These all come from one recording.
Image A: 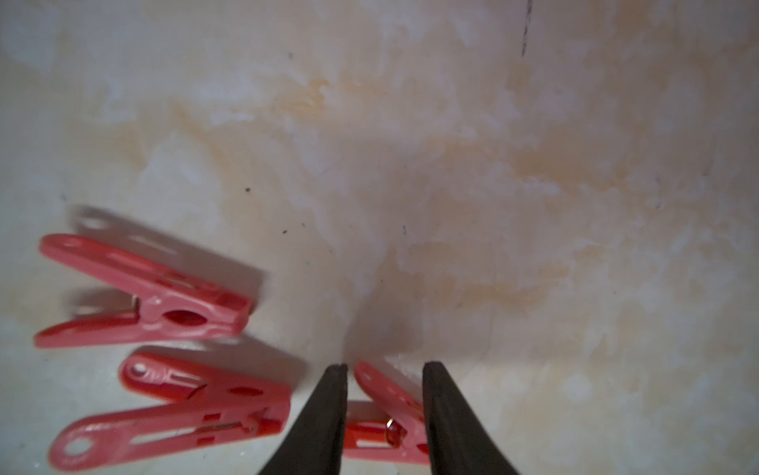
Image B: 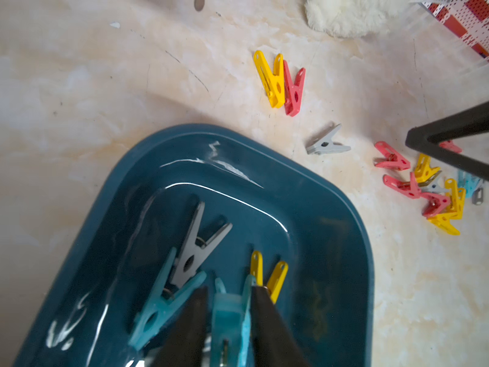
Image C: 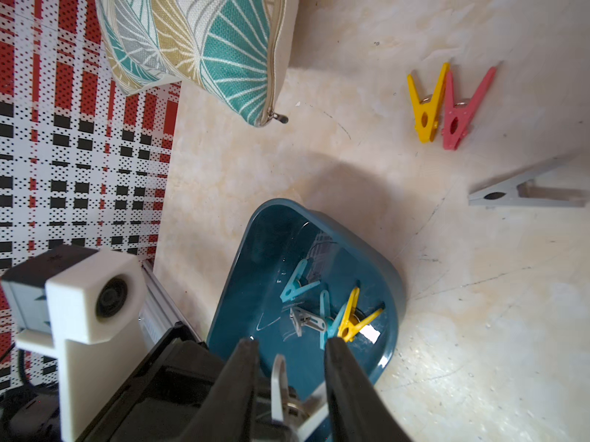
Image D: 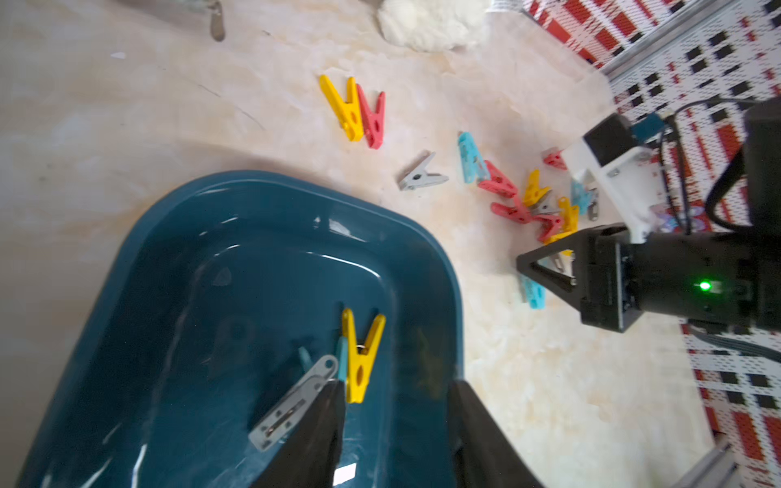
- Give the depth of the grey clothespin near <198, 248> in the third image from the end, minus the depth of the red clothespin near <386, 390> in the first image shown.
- 42 mm
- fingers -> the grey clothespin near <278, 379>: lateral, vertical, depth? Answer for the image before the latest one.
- 9 mm left; 25 mm down; 9 mm forward
